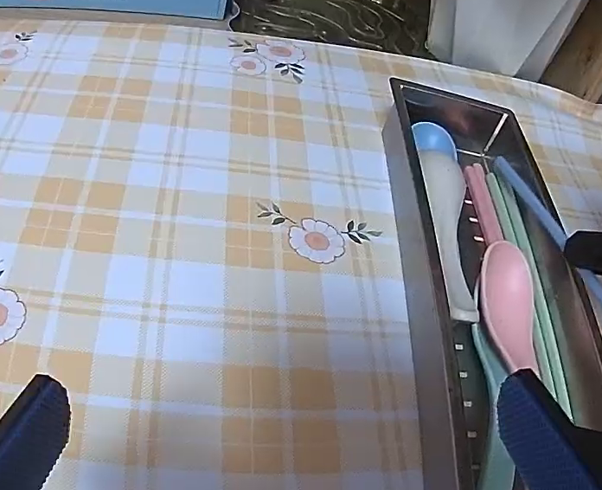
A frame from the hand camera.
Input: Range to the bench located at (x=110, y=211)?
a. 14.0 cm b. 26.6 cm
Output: b
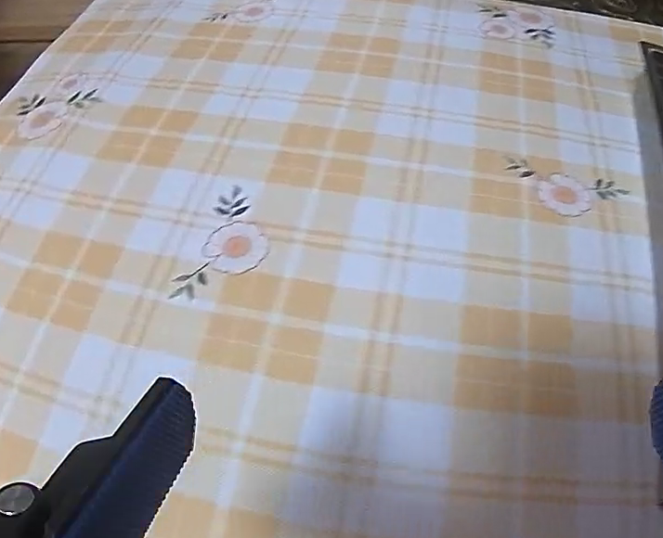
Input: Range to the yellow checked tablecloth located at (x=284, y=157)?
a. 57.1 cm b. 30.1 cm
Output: b
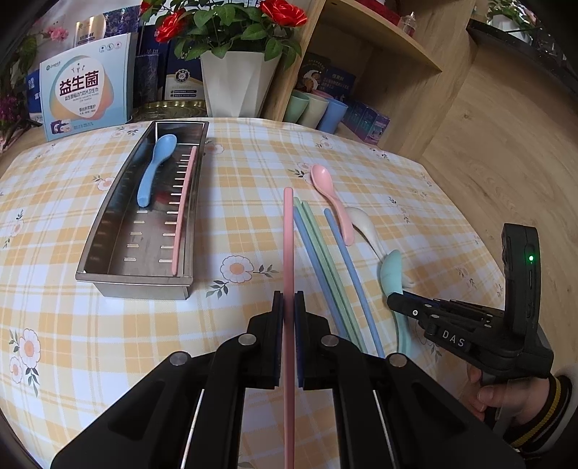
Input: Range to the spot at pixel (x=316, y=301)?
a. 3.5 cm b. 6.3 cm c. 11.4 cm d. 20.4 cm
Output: d
